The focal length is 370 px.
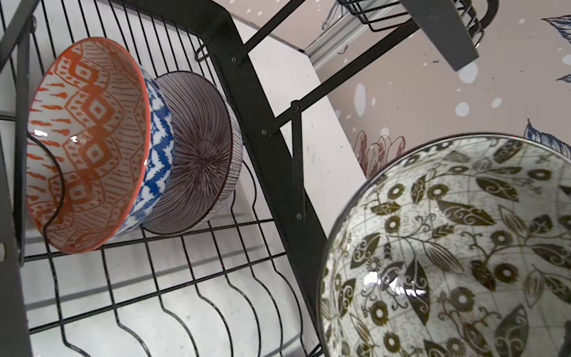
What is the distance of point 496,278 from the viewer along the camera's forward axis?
0.200 meters

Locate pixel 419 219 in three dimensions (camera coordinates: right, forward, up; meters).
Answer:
(0.065, 0.198, -0.019)

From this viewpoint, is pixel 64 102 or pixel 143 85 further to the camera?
pixel 64 102

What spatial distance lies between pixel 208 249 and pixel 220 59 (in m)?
0.231

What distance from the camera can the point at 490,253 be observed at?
199mm

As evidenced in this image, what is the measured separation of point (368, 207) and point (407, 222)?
2.4 centimetres

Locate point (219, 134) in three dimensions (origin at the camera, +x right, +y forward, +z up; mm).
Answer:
(-53, 282, 32)

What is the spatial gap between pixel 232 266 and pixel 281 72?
42.6 centimetres

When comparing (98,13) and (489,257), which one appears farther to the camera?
(98,13)

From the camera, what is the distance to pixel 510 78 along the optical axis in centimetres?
69.7

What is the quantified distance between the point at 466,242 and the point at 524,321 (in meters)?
0.039

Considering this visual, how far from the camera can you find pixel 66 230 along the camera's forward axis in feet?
0.696

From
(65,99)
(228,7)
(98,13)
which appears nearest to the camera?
(65,99)

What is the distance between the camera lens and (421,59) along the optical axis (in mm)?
780

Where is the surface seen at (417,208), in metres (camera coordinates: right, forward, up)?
(0.063, 0.195, -0.014)

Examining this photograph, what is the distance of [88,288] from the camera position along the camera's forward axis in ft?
0.752

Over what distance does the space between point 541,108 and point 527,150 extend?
0.601m

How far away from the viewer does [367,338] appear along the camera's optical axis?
197mm

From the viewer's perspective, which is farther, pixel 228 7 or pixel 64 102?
pixel 228 7

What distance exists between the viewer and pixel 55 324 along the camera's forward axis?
191mm

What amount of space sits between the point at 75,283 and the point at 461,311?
0.743 feet

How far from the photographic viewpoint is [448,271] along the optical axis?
0.673 feet

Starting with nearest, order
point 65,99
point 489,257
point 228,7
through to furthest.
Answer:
point 489,257 < point 65,99 < point 228,7
